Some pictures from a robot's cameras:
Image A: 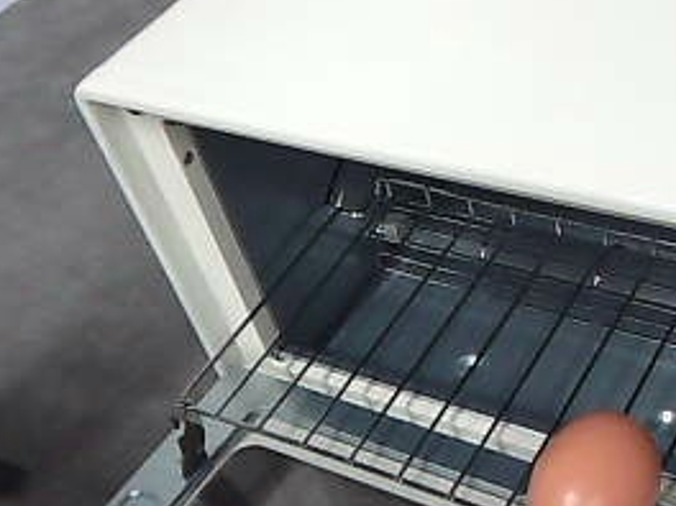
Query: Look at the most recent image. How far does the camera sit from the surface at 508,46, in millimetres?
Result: Roughly 402 millimeters
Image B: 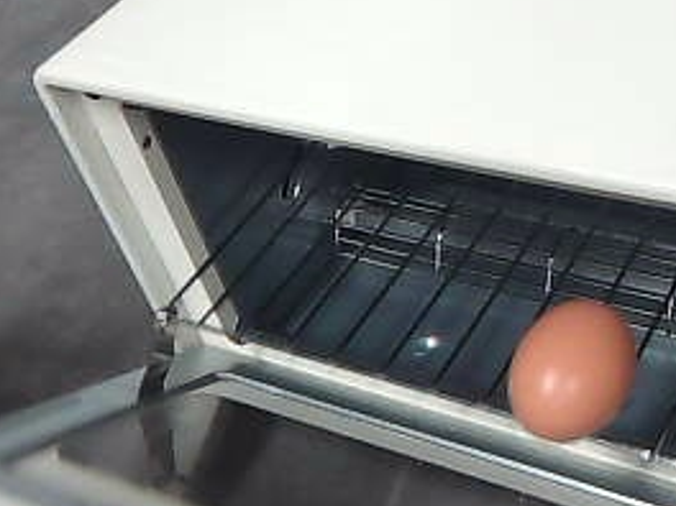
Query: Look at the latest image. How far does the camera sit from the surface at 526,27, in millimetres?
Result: Roughly 408 millimeters
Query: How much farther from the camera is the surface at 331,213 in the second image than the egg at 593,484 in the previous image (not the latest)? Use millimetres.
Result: 216 millimeters
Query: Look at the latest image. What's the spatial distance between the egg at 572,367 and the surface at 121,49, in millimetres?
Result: Roughly 209 millimeters
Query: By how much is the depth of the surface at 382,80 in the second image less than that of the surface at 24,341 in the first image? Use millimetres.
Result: 268 millimeters
